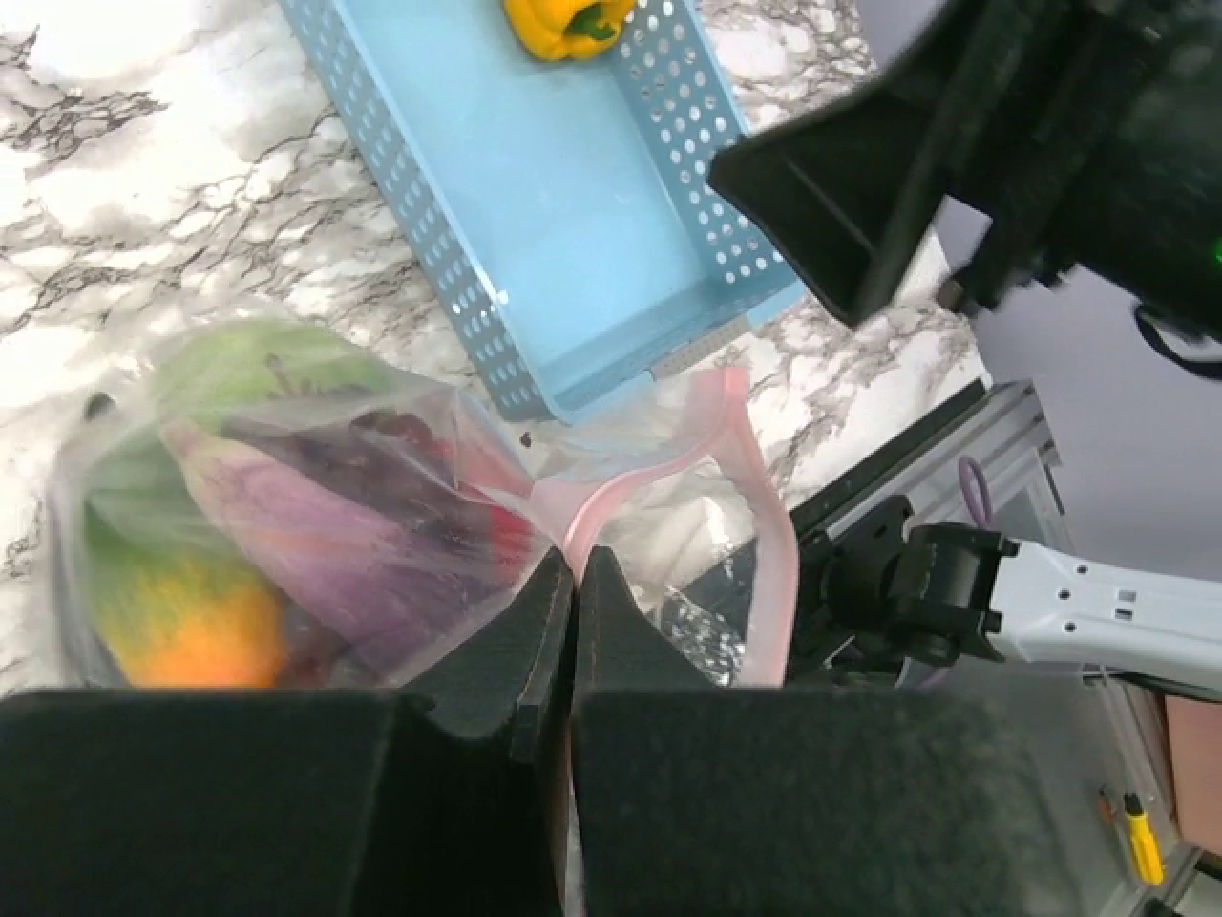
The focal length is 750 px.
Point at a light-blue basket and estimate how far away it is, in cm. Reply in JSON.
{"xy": [579, 249], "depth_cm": 49.1}
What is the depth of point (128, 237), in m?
0.367
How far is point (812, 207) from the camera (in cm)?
21.9
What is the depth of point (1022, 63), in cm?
15.5
